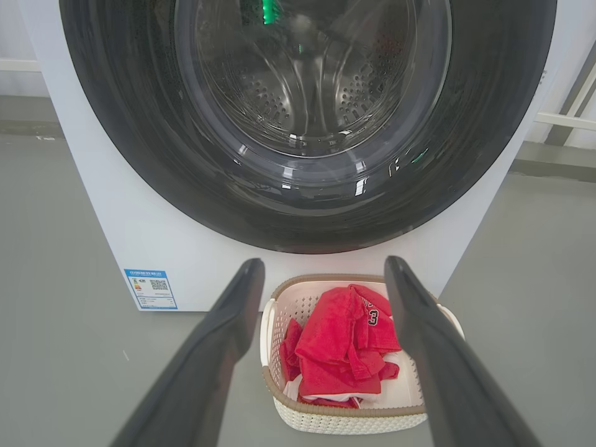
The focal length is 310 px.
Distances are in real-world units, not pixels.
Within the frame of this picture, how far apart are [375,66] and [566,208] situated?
1.12 metres

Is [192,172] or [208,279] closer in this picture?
[192,172]

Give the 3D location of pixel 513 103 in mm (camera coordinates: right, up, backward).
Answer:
(238, 132, -306)

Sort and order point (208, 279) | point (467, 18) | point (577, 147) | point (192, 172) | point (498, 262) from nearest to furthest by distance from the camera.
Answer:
point (467, 18) < point (192, 172) < point (208, 279) < point (498, 262) < point (577, 147)

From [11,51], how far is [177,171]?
3.706ft

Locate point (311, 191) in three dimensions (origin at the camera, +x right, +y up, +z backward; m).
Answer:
(0.019, 0.043, -0.410)

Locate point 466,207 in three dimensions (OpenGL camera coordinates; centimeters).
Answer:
(26.2, 2.5, -44.7)

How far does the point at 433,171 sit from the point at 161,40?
1.114ft

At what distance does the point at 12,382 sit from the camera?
0.51 metres

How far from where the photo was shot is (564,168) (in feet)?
3.91

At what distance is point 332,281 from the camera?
52.7cm

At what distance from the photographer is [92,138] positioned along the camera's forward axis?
38.5cm

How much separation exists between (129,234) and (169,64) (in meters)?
0.27

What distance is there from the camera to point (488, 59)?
11.33 inches

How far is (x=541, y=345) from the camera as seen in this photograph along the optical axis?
0.58 meters

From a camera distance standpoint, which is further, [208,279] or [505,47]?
[208,279]

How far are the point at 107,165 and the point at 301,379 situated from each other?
39.3 centimetres

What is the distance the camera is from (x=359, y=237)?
42.1 centimetres

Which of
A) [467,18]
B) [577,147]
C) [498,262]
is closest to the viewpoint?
[467,18]

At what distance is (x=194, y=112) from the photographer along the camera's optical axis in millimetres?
364

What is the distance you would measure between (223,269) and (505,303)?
632 mm

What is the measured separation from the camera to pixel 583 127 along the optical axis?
1228mm

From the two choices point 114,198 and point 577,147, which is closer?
point 114,198
